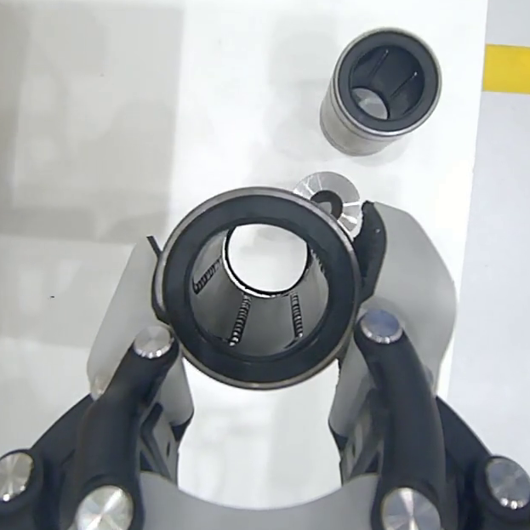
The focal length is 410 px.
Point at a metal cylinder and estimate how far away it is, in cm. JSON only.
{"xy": [385, 82], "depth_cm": 23.0}
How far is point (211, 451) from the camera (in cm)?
27.5
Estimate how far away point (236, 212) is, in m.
0.104
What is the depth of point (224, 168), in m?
0.264
